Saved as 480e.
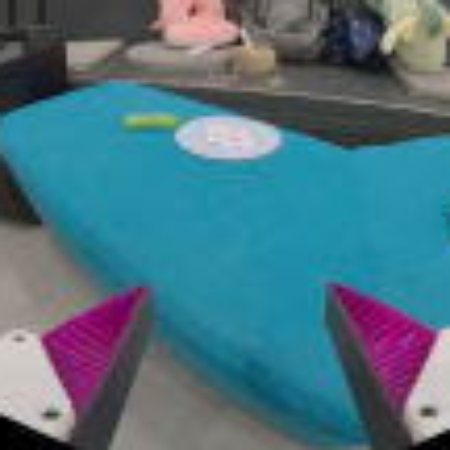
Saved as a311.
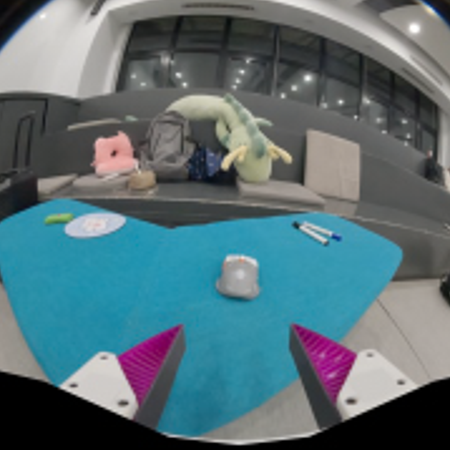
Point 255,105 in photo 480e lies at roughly 97.9 cm from the camera.
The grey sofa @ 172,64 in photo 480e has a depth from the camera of 110.0 cm.
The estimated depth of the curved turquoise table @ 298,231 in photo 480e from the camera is 45.7 cm.
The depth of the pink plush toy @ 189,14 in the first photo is 131.3 cm.
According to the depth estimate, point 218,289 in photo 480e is 37.9 cm from the camera.
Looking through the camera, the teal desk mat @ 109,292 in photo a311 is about 31.1 cm away.
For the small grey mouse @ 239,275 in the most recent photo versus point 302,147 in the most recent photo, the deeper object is point 302,147 in the most recent photo.
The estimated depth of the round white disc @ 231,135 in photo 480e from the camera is 68.9 cm.
